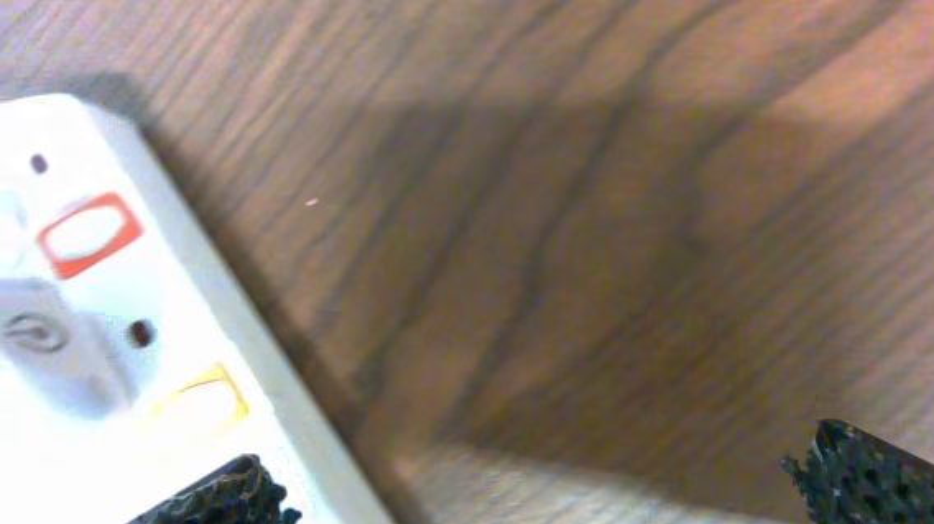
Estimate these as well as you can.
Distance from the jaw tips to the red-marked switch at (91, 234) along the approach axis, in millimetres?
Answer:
50 millimetres
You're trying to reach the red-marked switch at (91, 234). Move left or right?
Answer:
Left
